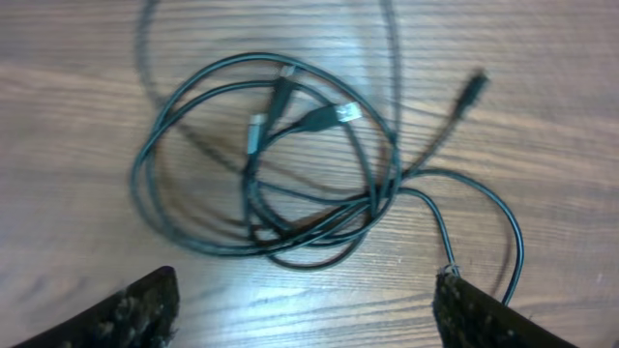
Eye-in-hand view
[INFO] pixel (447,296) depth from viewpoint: 3.4 inches
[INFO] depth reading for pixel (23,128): 8.7 inches
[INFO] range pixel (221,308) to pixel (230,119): 6.3 inches
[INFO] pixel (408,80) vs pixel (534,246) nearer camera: Pixel (408,80)
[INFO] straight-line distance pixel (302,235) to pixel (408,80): 5.7 inches
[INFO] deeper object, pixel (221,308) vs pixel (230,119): Pixel (221,308)
